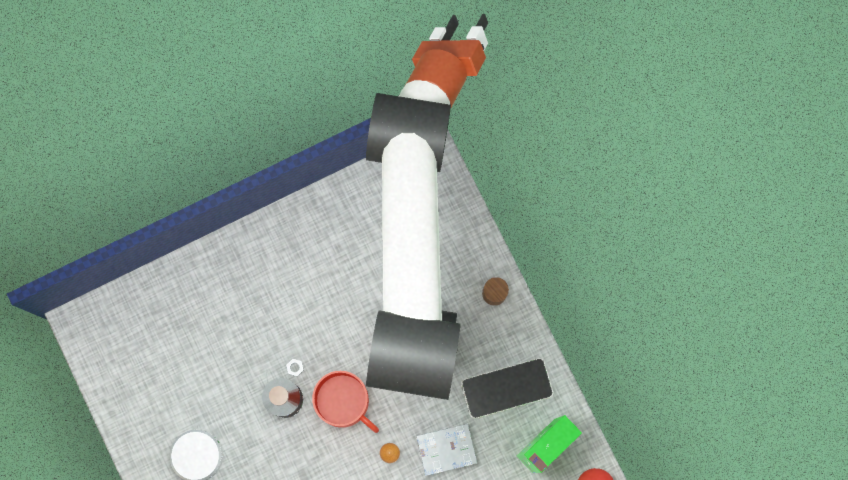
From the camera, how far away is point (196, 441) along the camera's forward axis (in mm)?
2561

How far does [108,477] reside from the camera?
3206mm

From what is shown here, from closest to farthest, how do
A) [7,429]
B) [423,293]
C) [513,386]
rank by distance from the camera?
1. [423,293]
2. [513,386]
3. [7,429]

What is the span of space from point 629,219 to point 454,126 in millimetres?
419

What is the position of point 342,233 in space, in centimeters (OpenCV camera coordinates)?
(-13.8, -1.1, 264.9)

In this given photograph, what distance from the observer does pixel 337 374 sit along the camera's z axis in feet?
8.439

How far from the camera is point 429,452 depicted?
2.568 m

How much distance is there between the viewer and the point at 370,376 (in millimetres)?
1972

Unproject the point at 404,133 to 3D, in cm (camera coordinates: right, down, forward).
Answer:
(-2.7, -14.8, 217.5)

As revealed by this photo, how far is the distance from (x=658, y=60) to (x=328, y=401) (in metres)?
1.189

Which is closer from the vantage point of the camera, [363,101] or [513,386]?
[513,386]

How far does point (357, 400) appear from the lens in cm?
260.4

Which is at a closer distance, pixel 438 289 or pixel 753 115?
pixel 438 289

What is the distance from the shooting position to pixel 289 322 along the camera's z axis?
2.626m

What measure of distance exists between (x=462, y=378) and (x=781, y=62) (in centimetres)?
118.4

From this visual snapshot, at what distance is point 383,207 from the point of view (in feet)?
7.013

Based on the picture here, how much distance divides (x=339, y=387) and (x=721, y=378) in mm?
994
